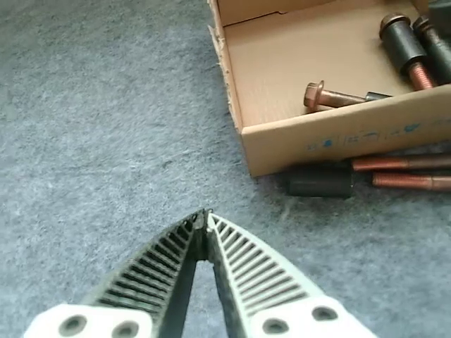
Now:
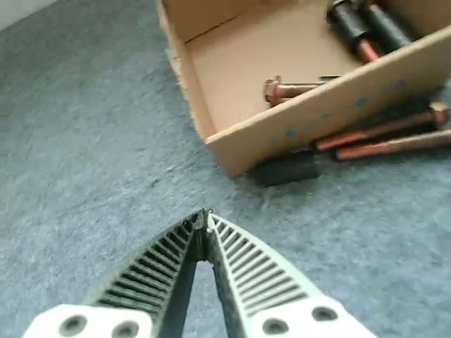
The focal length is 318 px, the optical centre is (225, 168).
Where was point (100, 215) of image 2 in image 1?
[101, 183]
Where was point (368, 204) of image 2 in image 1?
[397, 240]
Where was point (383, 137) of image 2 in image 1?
[425, 172]
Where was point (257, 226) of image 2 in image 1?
[272, 236]
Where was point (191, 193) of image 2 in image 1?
[204, 183]
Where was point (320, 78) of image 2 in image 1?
[368, 93]
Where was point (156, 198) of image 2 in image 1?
[166, 180]
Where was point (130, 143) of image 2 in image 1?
[148, 115]
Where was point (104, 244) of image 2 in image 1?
[99, 214]
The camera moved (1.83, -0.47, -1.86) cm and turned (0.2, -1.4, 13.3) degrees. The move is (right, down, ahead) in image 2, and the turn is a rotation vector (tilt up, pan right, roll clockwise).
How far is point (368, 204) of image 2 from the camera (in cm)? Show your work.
In image 1: (397, 240)
Lens distortion: small
Without the rotation = (397, 240) rotated by (-0.2, 1.4, -13.3) degrees = (420, 199)
Shift in x = 420 - 368 = 52 px
Pixels from centre = 420 - 225 = 195 px
Depth = (focal length × move right - pixels from centre × move ahead) / shift = (318 × 1.83 - 195 × (-1.86)) / 52 = (581.94 - (-362.7)) / 52 = 944.64 / 52 = 18.2 cm
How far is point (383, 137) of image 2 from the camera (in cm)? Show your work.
In image 1: (425, 172)
Lens distortion: small
Without the rotation = (425, 172) rotated by (-0.2, 1.4, -13.3) degrees = (431, 125)
Shift in x = 431 - 383 = 48 px
Pixels from centre = 431 - 225 = 206 px
Depth = (focal length × move right - pixels from centre × move ahead) / shift = (318 × 1.83 - 206 × (-1.86)) / 48 = (581.94 - (-383.16)) / 48 = 965.1 / 48 = 20.1 cm
